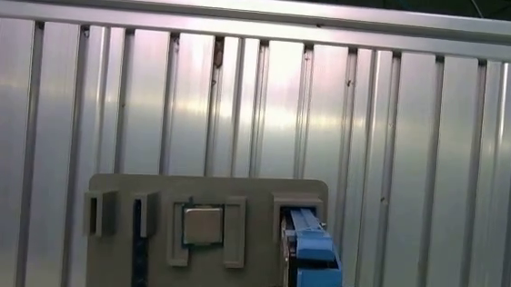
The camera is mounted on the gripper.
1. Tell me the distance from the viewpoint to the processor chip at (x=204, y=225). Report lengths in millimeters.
Along the camera's viewing axis, the processor chip at (x=204, y=225) is 303 millimeters out.
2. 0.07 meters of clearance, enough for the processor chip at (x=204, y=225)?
Yes.
